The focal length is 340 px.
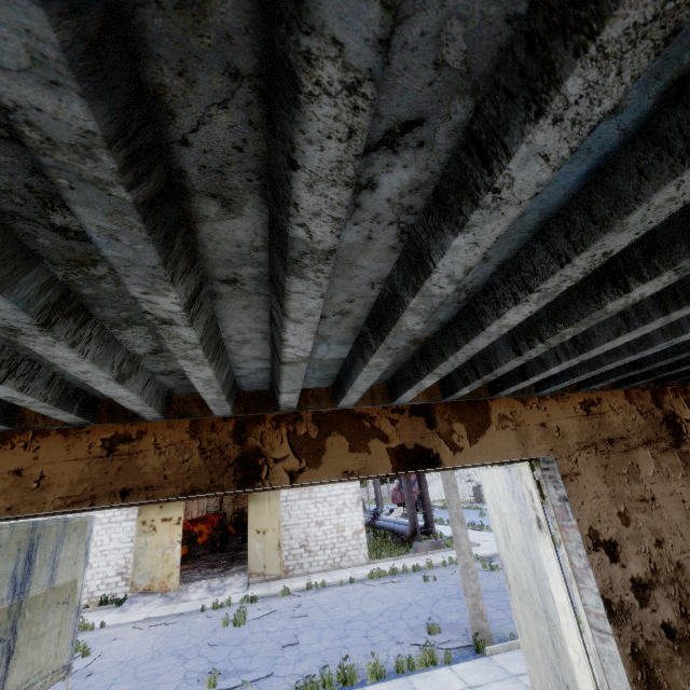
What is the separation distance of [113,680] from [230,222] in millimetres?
13304

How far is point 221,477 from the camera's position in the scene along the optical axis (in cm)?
281

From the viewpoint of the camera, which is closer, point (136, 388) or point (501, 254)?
point (501, 254)

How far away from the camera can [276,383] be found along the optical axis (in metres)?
2.45

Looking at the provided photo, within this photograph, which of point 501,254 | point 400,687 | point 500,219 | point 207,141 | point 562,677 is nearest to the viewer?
point 207,141

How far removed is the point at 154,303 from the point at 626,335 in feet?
8.62

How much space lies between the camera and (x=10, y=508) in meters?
2.47

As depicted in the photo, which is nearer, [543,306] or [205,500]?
[543,306]

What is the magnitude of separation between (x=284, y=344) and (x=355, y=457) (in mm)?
1735

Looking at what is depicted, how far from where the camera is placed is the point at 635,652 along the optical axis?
2.86 metres

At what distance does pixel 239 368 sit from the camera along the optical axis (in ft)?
7.90

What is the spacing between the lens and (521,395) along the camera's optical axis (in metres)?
3.55

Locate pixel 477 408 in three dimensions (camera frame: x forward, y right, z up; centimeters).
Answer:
(349, 133, -64)

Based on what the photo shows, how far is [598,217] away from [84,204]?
151 centimetres

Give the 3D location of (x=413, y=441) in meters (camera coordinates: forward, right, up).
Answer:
(3.22, 0.64, -0.90)

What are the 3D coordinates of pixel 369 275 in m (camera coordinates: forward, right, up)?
(1.53, 0.11, 0.31)

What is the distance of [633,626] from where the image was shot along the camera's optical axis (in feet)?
9.64

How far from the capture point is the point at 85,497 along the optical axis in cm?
258

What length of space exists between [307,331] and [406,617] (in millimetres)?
12865

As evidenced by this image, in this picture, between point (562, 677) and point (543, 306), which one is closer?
point (543, 306)

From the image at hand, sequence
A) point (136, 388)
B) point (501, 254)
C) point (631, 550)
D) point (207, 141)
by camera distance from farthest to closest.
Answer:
point (631, 550) > point (136, 388) > point (501, 254) > point (207, 141)

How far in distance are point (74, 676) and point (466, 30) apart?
15132 millimetres

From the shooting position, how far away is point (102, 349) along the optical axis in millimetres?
1715
